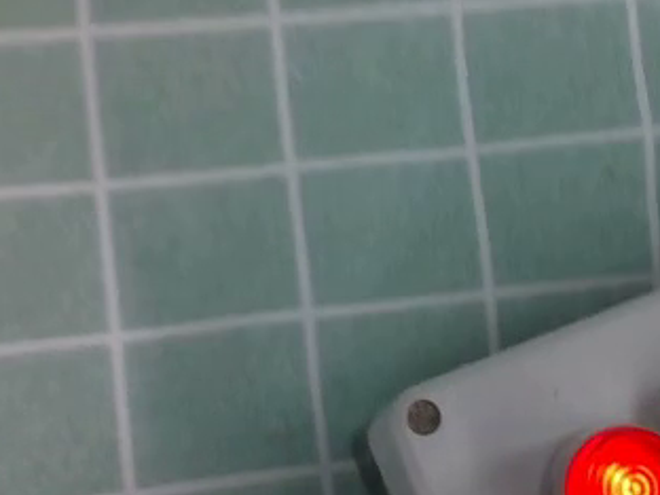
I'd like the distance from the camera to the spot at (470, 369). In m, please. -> 0.259 meters, roughly.
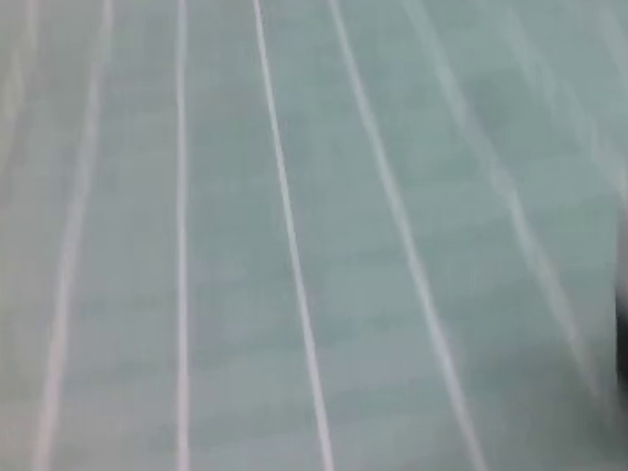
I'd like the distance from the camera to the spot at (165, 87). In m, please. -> 0.655 meters, roughly.
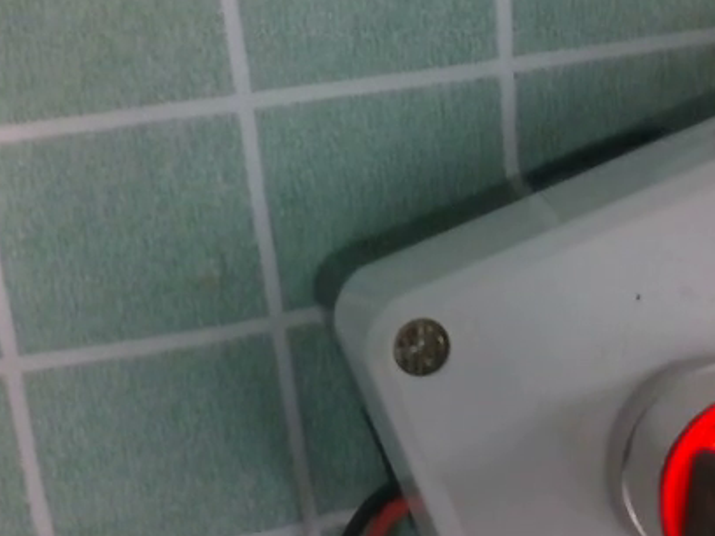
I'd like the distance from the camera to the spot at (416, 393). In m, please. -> 0.127 meters, roughly.
